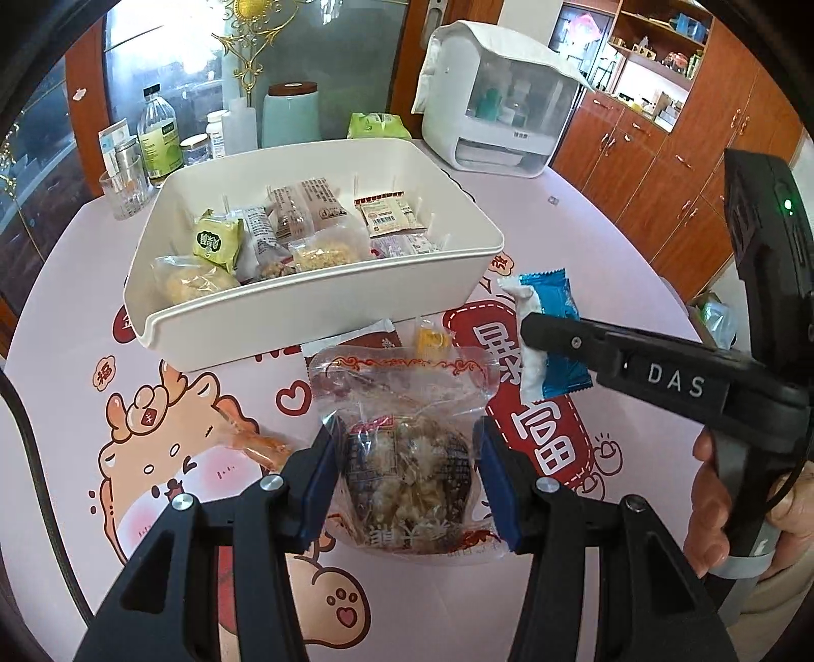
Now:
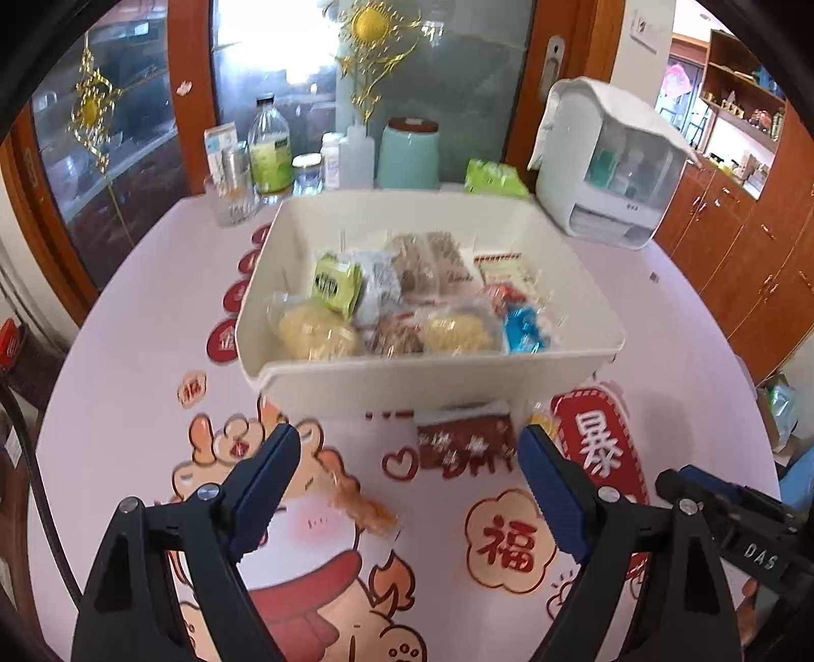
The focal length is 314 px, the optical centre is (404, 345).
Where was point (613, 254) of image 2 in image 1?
[506, 183]
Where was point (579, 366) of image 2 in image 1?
[458, 271]
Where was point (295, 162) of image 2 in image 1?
[183, 143]
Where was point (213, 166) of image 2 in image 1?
[109, 164]
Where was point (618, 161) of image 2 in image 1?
[505, 96]
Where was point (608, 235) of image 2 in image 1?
[500, 166]
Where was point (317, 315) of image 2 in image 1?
[198, 269]
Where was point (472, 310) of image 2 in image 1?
[341, 236]
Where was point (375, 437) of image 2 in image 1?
[267, 377]
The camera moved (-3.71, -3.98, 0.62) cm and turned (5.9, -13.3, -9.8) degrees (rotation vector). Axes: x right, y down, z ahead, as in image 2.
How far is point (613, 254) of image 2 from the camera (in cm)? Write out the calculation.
Same point in image 1: (506, 183)
Lens distortion: too large to triangulate
Estimated depth ≈ 48.6 cm
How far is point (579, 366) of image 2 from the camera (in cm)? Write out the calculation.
Same point in image 1: (458, 271)
Lens distortion: too large to triangulate
Estimated depth ≈ 23.5 cm
